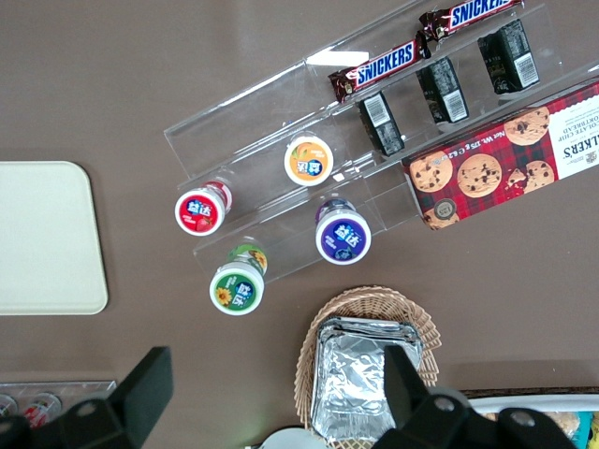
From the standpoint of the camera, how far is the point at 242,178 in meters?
0.563

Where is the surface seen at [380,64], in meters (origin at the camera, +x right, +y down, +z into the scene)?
(0.087, -0.183, 0.433)

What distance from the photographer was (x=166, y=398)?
0.136m

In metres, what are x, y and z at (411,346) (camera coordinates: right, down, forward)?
(0.163, 0.192, 0.571)

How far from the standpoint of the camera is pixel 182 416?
675mm

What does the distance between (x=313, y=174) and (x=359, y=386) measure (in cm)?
35.2

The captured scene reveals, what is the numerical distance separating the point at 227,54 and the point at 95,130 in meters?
0.226

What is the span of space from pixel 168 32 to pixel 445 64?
372 mm

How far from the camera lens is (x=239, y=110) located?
539mm

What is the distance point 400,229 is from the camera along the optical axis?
23.12 inches

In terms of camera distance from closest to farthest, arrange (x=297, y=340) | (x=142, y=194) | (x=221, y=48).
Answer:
(x=221, y=48), (x=142, y=194), (x=297, y=340)

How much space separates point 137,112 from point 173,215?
15.9 cm

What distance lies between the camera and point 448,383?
2.245ft

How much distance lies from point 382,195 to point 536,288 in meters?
0.315

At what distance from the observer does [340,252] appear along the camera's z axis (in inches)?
14.86

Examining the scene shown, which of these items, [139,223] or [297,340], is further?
[297,340]

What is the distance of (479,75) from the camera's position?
0.515 m

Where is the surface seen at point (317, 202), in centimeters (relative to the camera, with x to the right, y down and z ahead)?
(1.8, -2.8, 54.7)

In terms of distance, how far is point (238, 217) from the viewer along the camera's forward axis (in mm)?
574

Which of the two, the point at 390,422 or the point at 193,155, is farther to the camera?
the point at 390,422

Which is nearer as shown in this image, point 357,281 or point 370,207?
point 370,207

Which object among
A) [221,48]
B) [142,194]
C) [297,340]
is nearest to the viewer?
[221,48]

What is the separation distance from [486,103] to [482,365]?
439 mm
